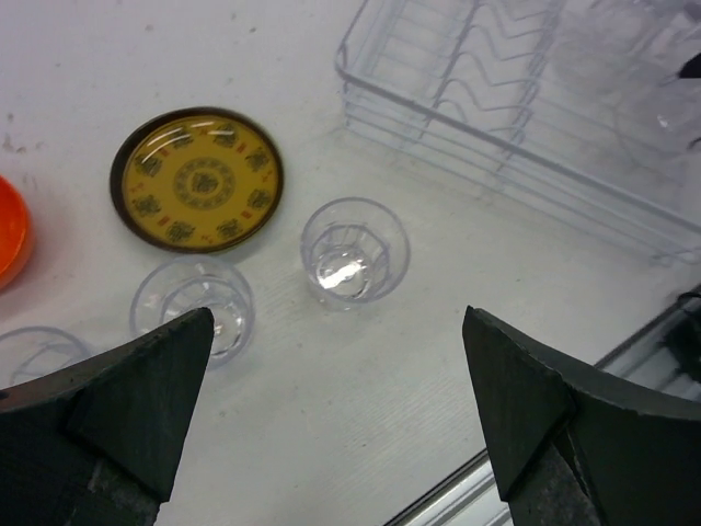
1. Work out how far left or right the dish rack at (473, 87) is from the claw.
145 millimeters to the right
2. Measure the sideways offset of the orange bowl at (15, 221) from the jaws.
269 millimeters to the left
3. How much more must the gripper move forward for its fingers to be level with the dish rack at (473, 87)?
roughly 397 millimeters
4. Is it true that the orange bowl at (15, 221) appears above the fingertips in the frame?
yes
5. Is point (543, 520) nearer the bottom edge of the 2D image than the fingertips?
yes
